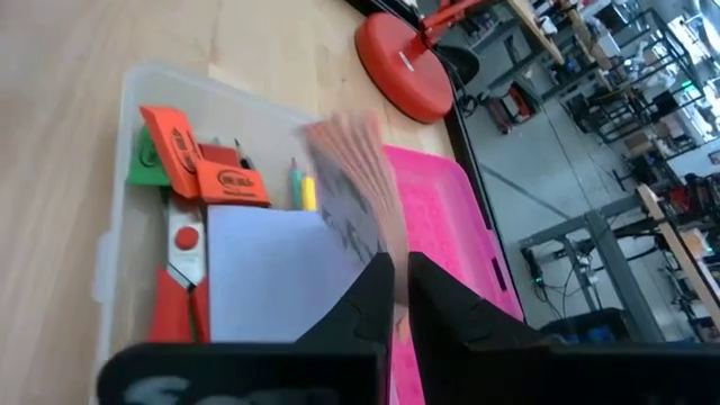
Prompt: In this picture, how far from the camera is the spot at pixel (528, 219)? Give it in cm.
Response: 280cm

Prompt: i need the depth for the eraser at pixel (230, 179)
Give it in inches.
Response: 8in

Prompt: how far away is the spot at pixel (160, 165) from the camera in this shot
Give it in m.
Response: 0.18m

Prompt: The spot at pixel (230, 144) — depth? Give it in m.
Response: 0.22m

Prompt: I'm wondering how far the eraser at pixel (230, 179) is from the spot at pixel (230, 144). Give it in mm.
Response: 43mm

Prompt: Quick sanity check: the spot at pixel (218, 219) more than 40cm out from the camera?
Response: Nope

